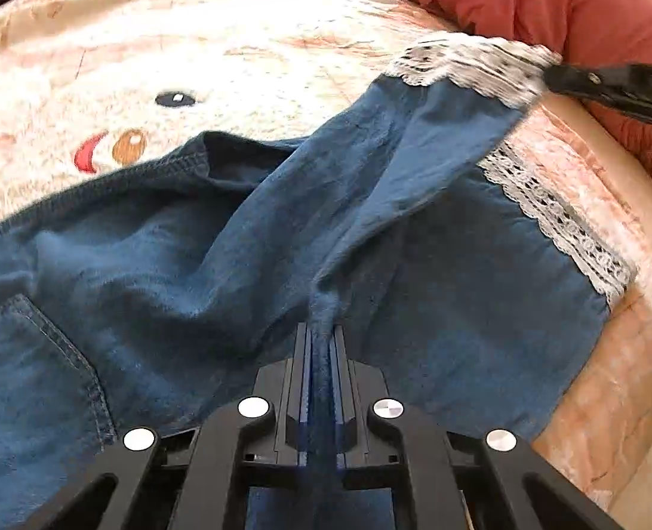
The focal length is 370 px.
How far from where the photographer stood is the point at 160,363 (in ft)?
0.368

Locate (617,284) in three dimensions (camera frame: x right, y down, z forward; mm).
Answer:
(213, 18, 206)

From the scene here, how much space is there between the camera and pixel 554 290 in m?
0.196

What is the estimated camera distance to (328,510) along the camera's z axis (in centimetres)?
9.9

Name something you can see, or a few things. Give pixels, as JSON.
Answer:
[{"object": "leg", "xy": [412, 145]}]

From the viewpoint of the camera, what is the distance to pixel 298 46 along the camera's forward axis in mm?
342

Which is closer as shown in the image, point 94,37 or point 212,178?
point 212,178

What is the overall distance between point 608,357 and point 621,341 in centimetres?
2.7

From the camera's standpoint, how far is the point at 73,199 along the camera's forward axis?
0.452 ft

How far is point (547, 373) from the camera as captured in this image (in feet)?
0.504

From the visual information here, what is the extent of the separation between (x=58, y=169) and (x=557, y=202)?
36.7 cm

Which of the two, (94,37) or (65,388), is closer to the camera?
(65,388)

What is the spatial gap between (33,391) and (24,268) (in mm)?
54

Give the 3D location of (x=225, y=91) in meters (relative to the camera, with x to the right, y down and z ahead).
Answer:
(-0.078, -0.135, 0.256)

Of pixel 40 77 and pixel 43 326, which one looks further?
pixel 40 77

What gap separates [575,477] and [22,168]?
36.3cm

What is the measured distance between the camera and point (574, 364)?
6.31 inches

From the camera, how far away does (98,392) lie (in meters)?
0.102
